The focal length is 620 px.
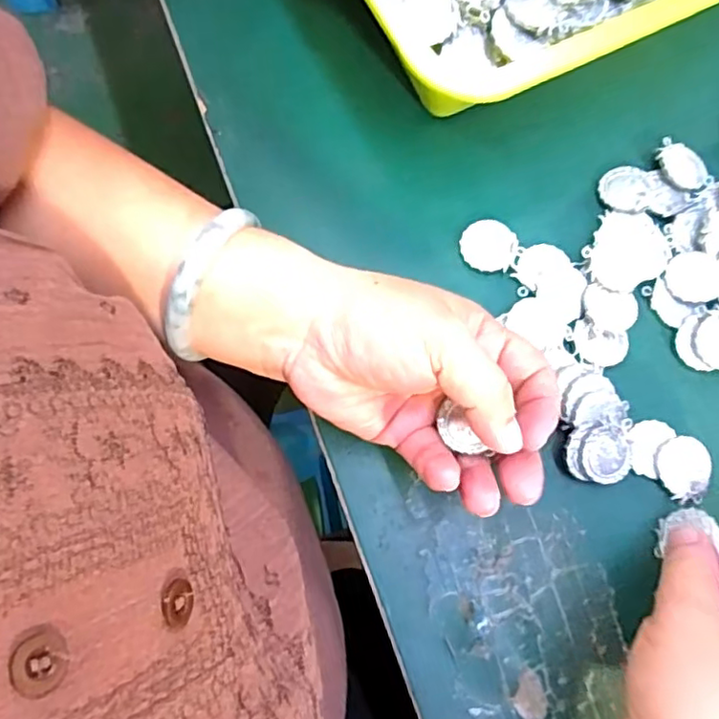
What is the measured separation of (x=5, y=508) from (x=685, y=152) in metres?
0.355

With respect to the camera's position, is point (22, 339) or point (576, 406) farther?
point (576, 406)

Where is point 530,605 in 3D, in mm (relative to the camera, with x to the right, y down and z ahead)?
(78, 112, 283)

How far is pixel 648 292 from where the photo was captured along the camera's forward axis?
319 millimetres

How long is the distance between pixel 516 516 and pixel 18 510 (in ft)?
0.706

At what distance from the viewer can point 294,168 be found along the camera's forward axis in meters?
0.333

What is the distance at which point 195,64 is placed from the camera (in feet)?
1.123

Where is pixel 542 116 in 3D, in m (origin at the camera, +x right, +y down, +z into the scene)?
(0.102, -0.136, 0.347)

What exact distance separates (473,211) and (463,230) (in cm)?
1.3

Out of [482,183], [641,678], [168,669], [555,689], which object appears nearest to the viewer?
[168,669]

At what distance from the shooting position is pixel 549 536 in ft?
0.953

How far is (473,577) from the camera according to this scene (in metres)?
0.285

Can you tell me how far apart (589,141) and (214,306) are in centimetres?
23.1

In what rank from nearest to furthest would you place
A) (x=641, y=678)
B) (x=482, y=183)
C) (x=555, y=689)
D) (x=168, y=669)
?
(x=168, y=669) → (x=641, y=678) → (x=555, y=689) → (x=482, y=183)

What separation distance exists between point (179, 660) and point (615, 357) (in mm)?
240

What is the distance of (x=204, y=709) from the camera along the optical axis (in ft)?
0.546

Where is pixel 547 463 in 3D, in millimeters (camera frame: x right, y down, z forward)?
(90, 50, 297)

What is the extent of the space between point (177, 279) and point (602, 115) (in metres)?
0.257

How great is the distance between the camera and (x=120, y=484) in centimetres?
16.8

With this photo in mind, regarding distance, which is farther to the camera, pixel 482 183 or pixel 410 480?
pixel 482 183

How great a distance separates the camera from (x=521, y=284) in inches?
12.45

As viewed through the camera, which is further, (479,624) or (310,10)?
(310,10)

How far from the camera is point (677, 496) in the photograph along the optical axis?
0.292 meters
